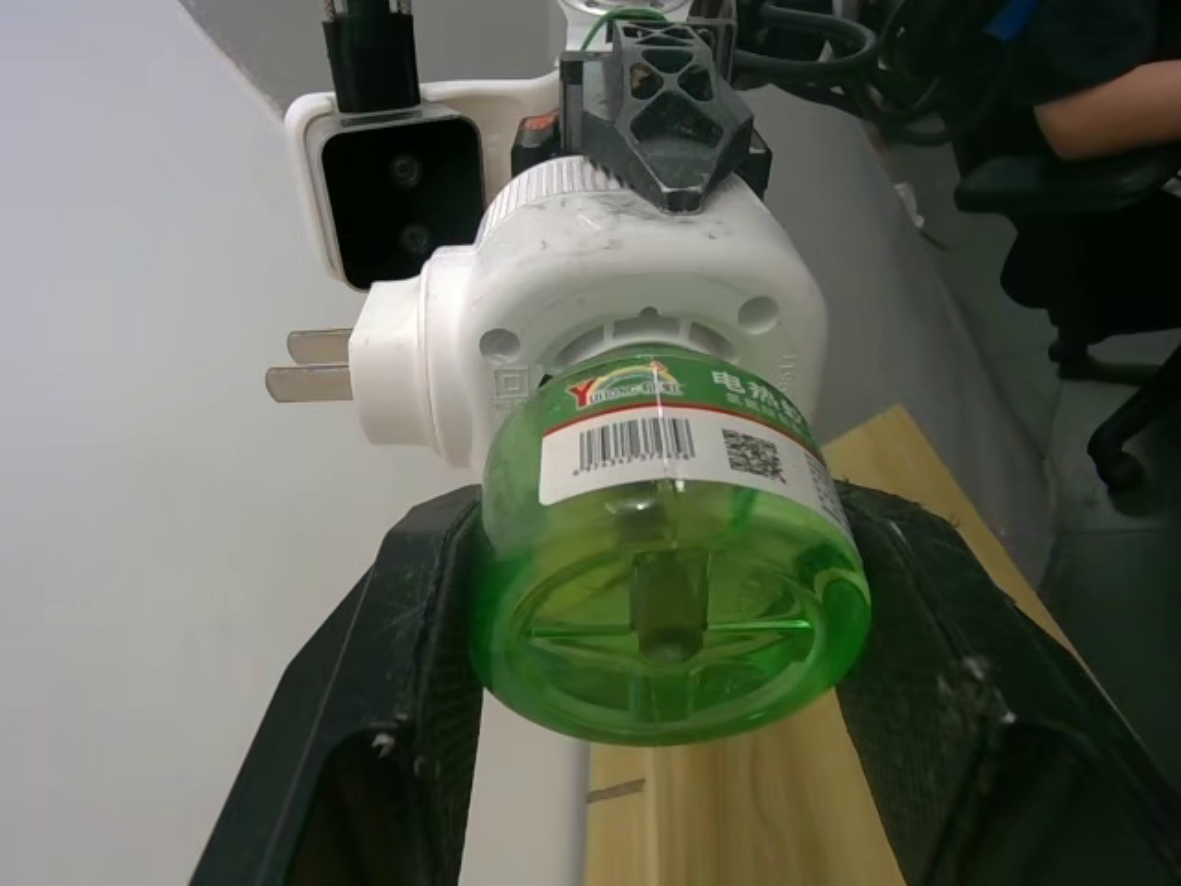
From where this photo was taken, how far away is the green translucent liquid bottle? Answer in metres.
=> The camera is 0.07 m from the green translucent liquid bottle.
How wide is the green translucent liquid bottle from the gripper's point of view? Answer in metres.
=> About 0.04 m, judging by the image.
